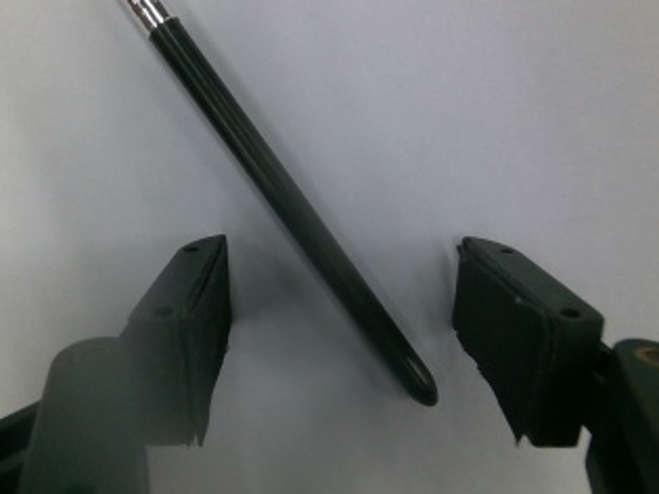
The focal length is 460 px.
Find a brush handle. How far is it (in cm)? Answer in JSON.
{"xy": [168, 36], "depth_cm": 9.5}
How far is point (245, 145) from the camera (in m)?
0.099
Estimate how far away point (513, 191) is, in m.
0.104
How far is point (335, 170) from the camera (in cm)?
10.3
